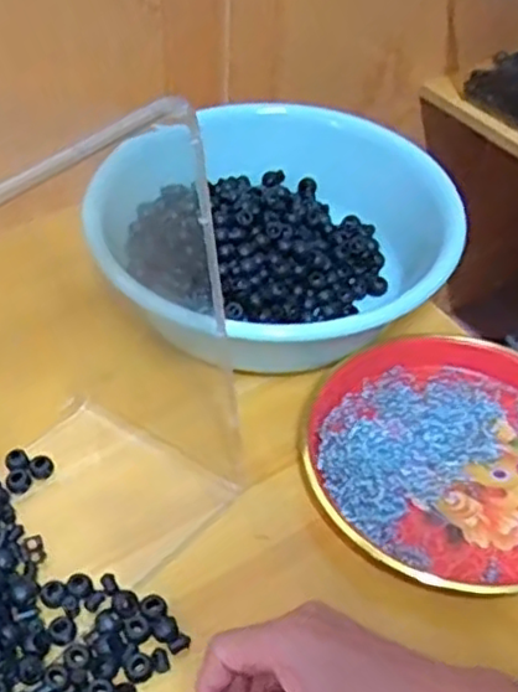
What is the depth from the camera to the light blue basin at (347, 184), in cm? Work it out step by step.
Edge pixels: (82, 233), (467, 233)
Actual size parallel to the image plane ≈ 33.7 cm
Apparent size = 467 − 82 = 385 px
Focal length ≈ 780 px
Depth = focal length × actual size ÷ apparent size = 780 × 33.7 ÷ 385 = 68.3 cm
